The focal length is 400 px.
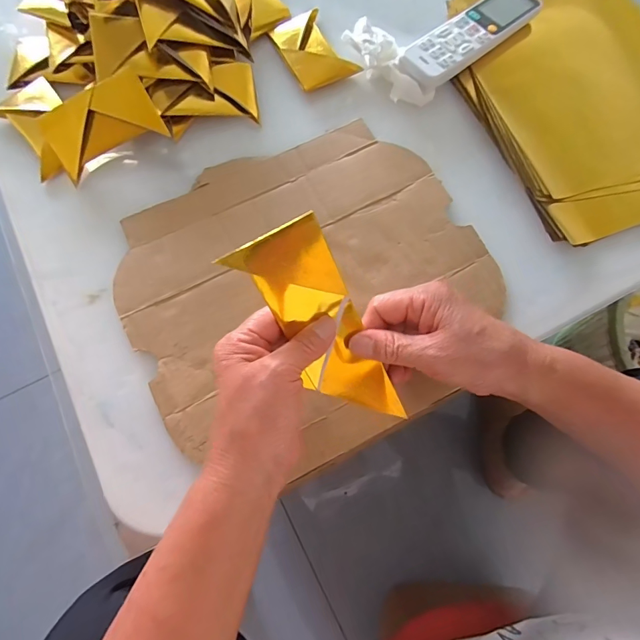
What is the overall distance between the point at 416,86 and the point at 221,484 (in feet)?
1.312

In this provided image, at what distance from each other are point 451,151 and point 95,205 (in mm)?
345

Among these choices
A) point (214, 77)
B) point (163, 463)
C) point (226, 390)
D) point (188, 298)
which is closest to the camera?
point (226, 390)

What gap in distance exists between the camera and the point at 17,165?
0.391 metres

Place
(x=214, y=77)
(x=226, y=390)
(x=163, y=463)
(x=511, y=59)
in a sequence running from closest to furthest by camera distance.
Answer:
(x=226, y=390) → (x=163, y=463) → (x=214, y=77) → (x=511, y=59)

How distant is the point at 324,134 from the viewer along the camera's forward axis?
40.4 cm

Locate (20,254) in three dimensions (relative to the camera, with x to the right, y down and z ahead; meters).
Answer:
(-0.278, -0.061, 0.369)

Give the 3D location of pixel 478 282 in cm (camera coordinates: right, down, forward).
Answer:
(14.1, -3.4, 35.5)

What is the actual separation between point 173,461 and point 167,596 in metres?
0.117

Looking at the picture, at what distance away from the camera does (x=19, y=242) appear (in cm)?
37.0

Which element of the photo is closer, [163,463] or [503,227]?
[163,463]

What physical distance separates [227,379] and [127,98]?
0.295 metres

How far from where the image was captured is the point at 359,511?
0.713 meters

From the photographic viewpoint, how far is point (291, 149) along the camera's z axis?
0.397 m

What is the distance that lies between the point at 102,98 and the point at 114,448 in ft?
1.017

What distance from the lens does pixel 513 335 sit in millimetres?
254

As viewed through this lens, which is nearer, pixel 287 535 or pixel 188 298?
pixel 188 298

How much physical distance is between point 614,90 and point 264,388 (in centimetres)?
46.1

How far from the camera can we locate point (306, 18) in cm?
43.6

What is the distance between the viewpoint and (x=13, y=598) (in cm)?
69.5

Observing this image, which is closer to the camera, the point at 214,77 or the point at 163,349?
the point at 163,349

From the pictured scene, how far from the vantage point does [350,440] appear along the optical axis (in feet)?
1.053

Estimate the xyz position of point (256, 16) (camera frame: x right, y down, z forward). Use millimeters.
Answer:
(-69, -327, 428)
